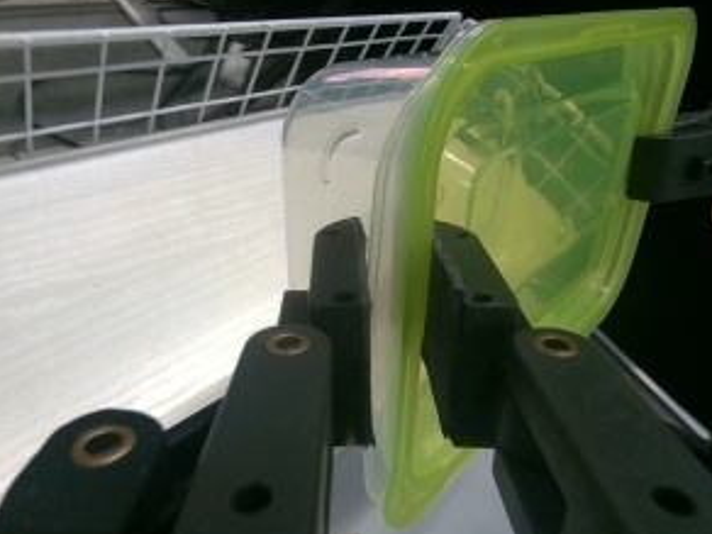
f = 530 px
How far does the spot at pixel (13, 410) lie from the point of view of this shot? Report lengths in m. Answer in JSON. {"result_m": 0.152}
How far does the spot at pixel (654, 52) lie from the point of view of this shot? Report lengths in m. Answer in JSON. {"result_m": 0.180}
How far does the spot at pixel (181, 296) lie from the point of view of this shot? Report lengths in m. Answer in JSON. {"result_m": 0.198}
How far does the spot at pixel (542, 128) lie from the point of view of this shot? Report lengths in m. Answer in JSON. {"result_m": 0.171}
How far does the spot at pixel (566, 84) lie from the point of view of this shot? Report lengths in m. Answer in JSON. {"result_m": 0.166}
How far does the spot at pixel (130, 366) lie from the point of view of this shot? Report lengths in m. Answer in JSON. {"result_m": 0.175}
